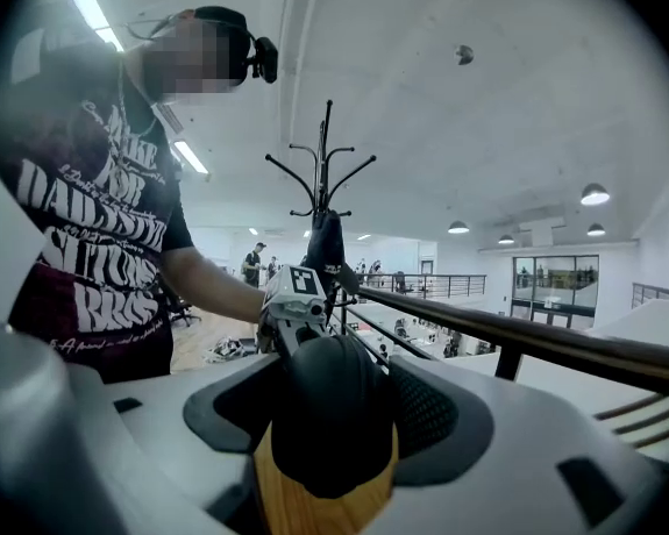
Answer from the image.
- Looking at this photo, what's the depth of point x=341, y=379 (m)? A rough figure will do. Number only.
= 0.1
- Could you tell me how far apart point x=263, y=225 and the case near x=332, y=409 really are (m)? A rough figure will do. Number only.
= 4.7
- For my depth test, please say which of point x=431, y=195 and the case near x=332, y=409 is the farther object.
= point x=431, y=195
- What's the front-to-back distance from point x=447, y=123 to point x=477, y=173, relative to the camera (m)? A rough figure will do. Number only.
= 1.1
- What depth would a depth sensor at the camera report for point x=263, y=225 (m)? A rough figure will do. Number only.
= 4.3
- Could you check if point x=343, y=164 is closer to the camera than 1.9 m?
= No.
